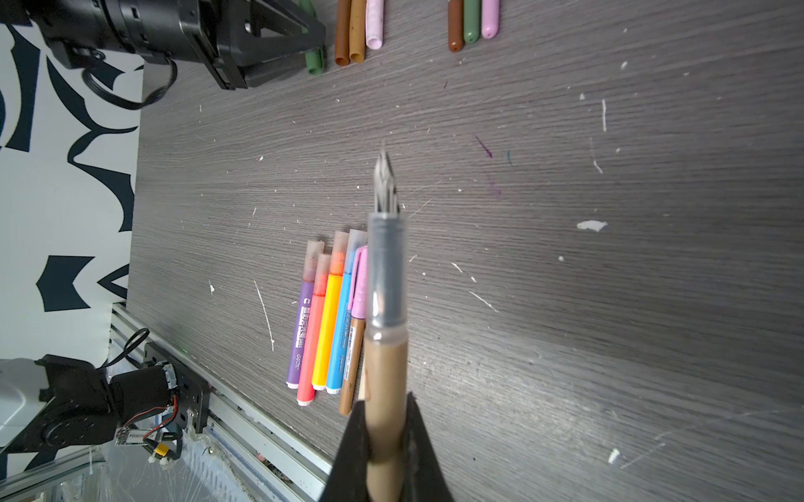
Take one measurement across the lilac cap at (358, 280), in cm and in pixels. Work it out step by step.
Real size ≈ 5.4 cm
Endpoints: (356, 317), (360, 247)
Size in the image = √((360 - 356)² + (317 - 247)²) = 70 px
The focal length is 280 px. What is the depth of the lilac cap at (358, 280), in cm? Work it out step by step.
Distance from the camera = focal length × real size / size in the image = 280 × 5.4 / 70 = 21.6 cm
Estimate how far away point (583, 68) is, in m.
0.160
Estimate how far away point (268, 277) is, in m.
0.312
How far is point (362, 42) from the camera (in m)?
0.239
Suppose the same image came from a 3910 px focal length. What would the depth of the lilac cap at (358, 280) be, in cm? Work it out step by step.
Distance from the camera = focal length × real size / size in the image = 3910 × 5.4 / 70 = 301.6 cm
